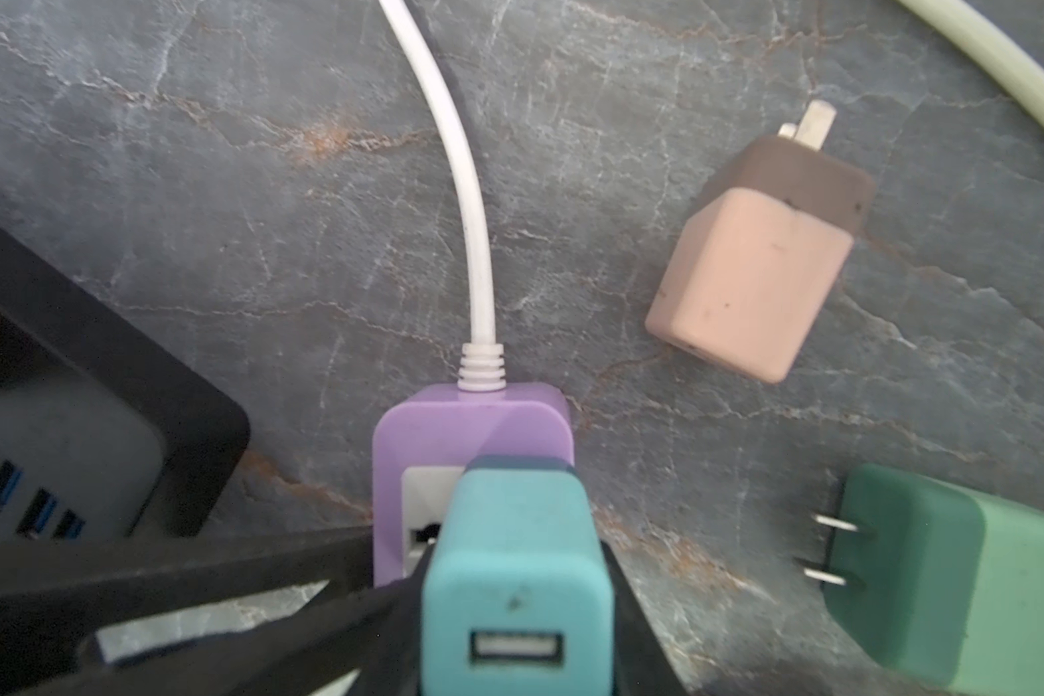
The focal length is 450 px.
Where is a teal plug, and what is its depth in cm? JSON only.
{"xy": [516, 590], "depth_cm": 5.9}
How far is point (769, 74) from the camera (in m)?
0.133
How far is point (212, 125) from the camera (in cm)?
14.8
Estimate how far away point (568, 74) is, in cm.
13.8
